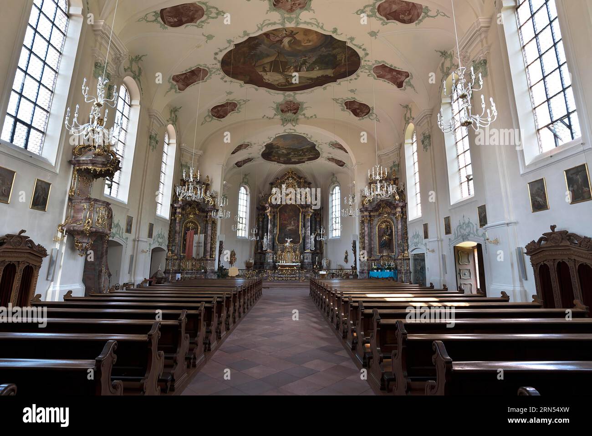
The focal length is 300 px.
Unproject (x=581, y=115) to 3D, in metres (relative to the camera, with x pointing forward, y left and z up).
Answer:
(5.55, -5.28, 1.90)

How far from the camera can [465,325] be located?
3.20 metres

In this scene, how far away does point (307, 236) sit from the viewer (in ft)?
82.0

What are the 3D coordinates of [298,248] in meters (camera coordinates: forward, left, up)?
(24.75, -0.24, -2.56)

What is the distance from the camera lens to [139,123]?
11.6 metres

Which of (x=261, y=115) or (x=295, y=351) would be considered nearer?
(x=295, y=351)

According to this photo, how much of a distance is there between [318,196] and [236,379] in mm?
23318

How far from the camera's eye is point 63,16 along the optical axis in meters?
7.48

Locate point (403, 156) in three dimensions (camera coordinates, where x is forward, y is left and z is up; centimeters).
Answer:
(1540, -551, 318)

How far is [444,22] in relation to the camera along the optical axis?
9.71 meters

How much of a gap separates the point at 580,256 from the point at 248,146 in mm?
17612

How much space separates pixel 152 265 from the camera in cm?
1478

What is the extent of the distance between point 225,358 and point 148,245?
953 cm

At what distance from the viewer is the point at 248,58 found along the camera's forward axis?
12.8 m

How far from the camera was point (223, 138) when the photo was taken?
1788 centimetres

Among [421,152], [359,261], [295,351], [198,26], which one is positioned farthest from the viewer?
[359,261]

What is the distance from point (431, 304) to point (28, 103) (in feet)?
29.7

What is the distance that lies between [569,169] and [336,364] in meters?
5.80

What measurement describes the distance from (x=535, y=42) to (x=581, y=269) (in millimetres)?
5267

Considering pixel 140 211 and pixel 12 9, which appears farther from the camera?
pixel 140 211

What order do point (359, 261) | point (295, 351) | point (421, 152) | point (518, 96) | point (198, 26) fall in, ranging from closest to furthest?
point (295, 351)
point (518, 96)
point (198, 26)
point (421, 152)
point (359, 261)

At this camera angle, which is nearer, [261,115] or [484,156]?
[484,156]
